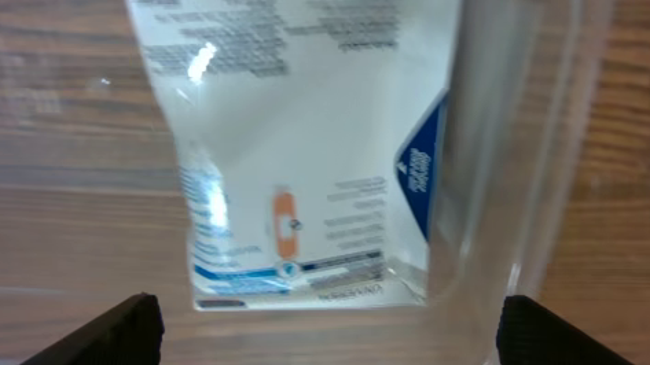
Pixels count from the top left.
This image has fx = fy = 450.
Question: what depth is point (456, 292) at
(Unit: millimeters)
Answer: Approximately 242 millimetres

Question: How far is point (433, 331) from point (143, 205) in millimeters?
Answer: Approximately 172 millimetres

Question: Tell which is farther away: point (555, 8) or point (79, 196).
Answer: Point (79, 196)

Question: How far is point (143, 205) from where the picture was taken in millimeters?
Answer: Approximately 225 millimetres

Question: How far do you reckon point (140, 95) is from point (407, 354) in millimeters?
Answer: Approximately 203 millimetres

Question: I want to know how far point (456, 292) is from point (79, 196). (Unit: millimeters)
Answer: Approximately 202 millimetres

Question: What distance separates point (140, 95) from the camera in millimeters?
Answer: Approximately 196 millimetres

